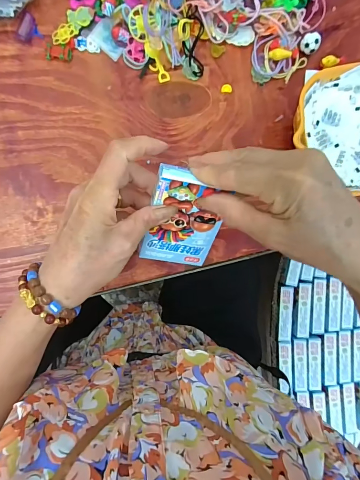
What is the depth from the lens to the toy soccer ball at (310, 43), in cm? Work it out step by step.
Opposite edges: (310, 32), (309, 55)
Actual size across the view ≈ 2.8 cm
Apparent size = √((310 - 309)² + (55 - 32)²) = 23 px
Focal length ≈ 320 px
Depth = focal length · actual size / apparent size = 320 · 2.8 / 23 = 39.0 cm
